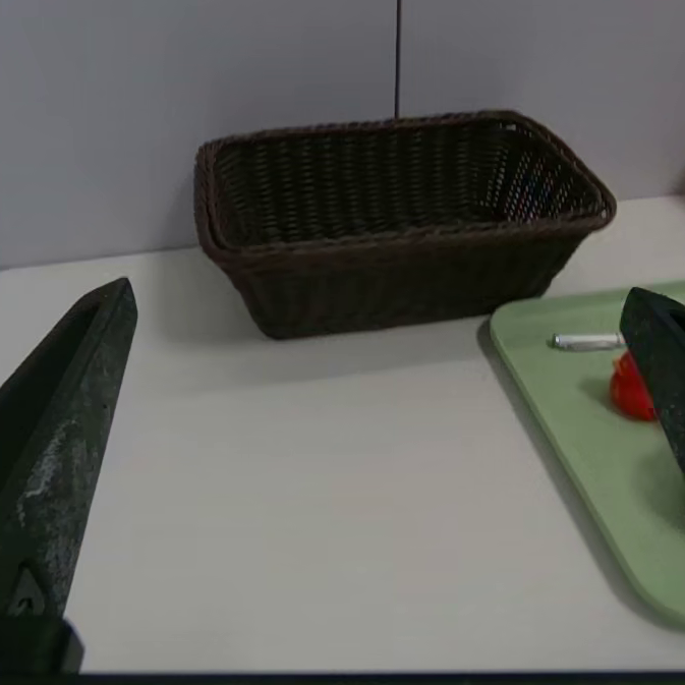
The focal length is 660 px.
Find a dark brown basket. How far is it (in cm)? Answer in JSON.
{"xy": [330, 220], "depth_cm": 59.9}
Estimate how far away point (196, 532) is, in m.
0.372
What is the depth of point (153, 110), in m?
0.547
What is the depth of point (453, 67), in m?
0.563
